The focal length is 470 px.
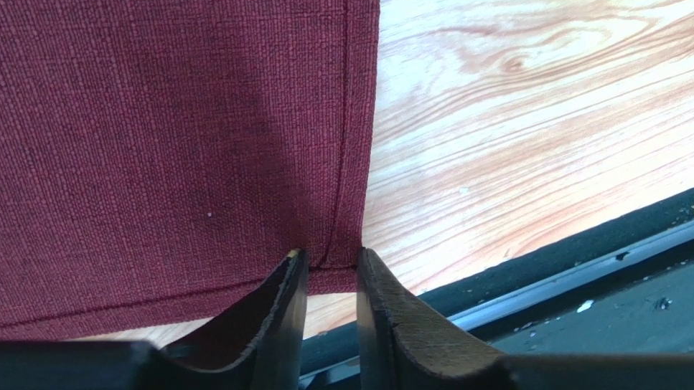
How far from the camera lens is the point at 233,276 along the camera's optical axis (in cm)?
14.9

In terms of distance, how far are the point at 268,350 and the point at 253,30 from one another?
7.9 centimetres

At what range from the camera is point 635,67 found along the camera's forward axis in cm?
14.7

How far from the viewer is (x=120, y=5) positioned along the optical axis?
0.10 meters

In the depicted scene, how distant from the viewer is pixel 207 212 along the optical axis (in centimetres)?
13.5

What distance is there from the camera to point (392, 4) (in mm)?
119

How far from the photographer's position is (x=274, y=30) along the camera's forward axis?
115 millimetres

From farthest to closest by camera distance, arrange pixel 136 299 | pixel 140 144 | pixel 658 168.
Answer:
pixel 658 168, pixel 136 299, pixel 140 144

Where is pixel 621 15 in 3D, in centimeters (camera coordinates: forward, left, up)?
(13.7, -7.9, 5.2)

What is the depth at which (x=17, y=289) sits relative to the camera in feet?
0.43

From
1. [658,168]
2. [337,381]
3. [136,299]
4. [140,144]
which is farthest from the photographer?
[337,381]

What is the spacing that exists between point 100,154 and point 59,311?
5.4cm

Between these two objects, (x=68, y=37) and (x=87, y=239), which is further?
(x=87, y=239)

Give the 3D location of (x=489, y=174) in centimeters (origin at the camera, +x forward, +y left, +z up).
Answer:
(15.4, -4.6, 0.7)

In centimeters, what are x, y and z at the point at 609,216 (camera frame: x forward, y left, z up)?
(17.6, -9.8, -0.8)

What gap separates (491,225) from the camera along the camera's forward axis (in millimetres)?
165

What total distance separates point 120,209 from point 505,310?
0.15 metres

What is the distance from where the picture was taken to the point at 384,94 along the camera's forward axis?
0.13 m

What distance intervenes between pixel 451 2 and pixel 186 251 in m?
0.10

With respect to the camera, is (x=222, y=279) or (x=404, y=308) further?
(x=222, y=279)

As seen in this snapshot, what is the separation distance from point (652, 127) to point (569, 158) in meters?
0.03

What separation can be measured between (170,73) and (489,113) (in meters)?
0.09

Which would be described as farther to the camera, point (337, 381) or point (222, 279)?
point (337, 381)
